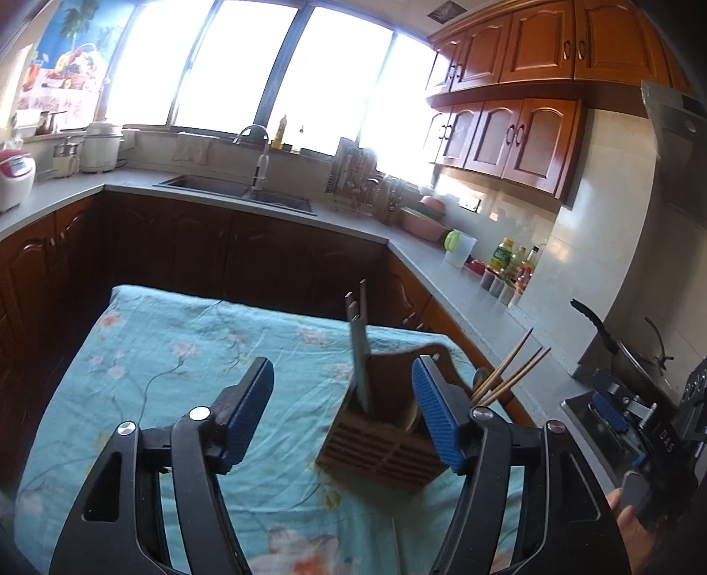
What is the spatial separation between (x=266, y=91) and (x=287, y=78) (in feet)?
0.562

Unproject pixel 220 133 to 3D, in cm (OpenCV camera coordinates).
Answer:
(-78.6, -102.6, 145.0)

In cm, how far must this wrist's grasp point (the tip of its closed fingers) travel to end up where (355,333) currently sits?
8.8

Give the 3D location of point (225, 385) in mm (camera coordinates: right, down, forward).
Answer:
(-163, 136, 348)

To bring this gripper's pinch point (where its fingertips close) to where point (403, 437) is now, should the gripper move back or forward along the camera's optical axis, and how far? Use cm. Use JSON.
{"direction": "forward", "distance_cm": 10.5}

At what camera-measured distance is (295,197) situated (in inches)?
58.61

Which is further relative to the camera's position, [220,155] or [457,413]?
[220,155]

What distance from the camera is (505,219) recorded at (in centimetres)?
121.8

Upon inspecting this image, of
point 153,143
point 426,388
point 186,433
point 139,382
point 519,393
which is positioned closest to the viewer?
point 186,433

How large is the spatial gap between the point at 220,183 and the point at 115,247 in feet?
2.260

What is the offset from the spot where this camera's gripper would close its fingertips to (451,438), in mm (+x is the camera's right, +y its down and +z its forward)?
(35, 11, -60)

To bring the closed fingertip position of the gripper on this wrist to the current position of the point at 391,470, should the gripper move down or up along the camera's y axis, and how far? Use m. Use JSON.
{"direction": "down", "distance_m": 0.173}

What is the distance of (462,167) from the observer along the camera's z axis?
1.181 m

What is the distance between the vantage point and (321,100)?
1.505 metres

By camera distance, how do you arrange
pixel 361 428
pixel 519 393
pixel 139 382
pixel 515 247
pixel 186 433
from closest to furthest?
pixel 186 433 < pixel 361 428 < pixel 139 382 < pixel 519 393 < pixel 515 247

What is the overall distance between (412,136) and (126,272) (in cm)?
199.7

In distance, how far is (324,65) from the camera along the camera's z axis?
54.41 inches

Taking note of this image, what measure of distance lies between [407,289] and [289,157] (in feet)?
3.505

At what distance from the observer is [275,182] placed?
4.962 feet

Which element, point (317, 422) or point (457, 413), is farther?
point (317, 422)

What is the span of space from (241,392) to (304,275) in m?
1.203

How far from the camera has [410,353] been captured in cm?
27.5

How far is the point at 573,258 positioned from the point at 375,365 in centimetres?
82.0

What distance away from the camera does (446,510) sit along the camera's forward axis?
25.2 cm

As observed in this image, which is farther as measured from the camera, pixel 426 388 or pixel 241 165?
pixel 241 165

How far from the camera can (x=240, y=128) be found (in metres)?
1.501

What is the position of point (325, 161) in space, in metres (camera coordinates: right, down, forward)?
(-0.087, -0.781, 1.526)
